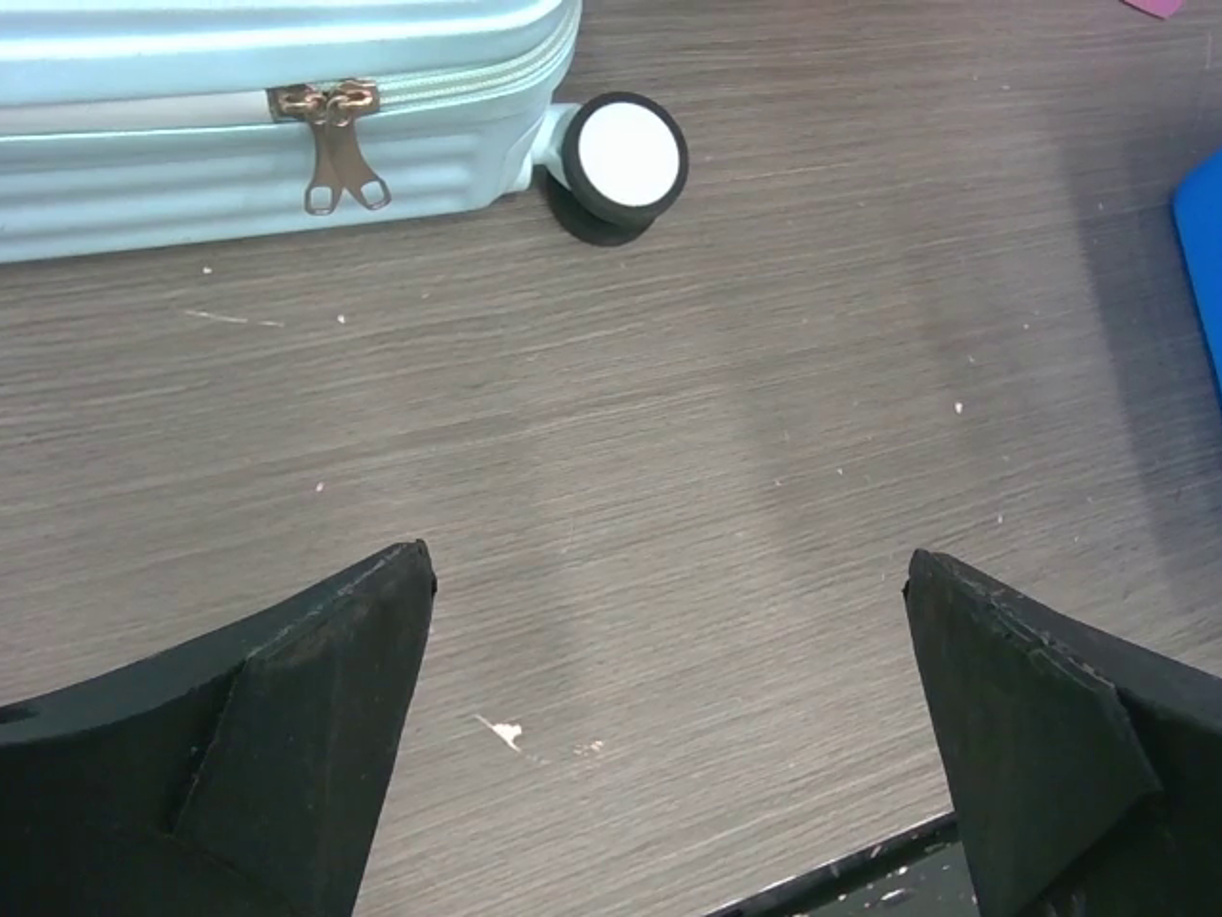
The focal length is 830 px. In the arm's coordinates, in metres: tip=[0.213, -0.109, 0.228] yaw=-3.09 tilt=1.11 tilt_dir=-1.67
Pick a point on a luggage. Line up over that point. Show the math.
Luggage: pixel (100, 125)
Spot straight below the gripper: (524, 608)
Offset right in the picture ≈ -0.133 m
Offset up in the picture ≈ 0.121 m
Picture right, in the arm's axes = (cos(yaw), sin(yaw)) = (cos(-3.09), sin(-3.09)) = (-0.999, -0.052)
Picture up, in the arm's axes = (-sin(yaw), cos(yaw)) = (0.052, -0.999)
Move = offset right × picture right + offset up × picture up = -0.133 × (-0.999, -0.052) + 0.121 × (0.052, -0.999) = (0.139, -0.114) m
New position = tip + move = (0.213, -0.109) + (0.139, -0.114) = (0.352, -0.223) m
Distance to move = √(0.139² + (-0.114)²) = 0.180 m
Already lined up (within 0.02 m)? 0.180 ≥ 0.02, so no
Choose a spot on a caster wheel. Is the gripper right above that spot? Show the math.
Caster wheel: pixel (623, 153)
Spot straight below the gripper: (524, 608)
Offset right in the picture ≈ 0.028 m
Offset up in the picture ≈ 0.188 m
Picture right, in the arm's axes = (cos(yaw), sin(yaw)) = (cos(-3.09), sin(-3.09)) = (-0.999, -0.052)
Picture up, in the arm's axes = (-sin(yaw), cos(yaw)) = (0.052, -0.999)
Move = offset right × picture right + offset up × picture up = 0.028 × (-0.999, -0.052) + 0.188 × (0.052, -0.999) = (-0.018, -0.189) m
New position = tip + move = (0.213, -0.109) + (-0.018, -0.189) = (0.195, -0.298) m
Distance to move = √((-0.018)² + (-0.189)²) = 0.190 m
Lined up (within 0.02 m)? 0.190 ≥ 0.02, so no
